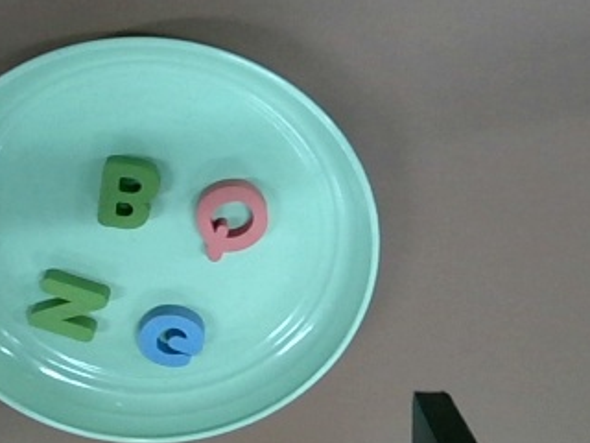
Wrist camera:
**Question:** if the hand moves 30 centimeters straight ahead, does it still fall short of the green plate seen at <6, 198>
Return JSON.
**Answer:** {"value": false}

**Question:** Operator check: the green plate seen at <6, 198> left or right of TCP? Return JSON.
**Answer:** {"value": "left"}

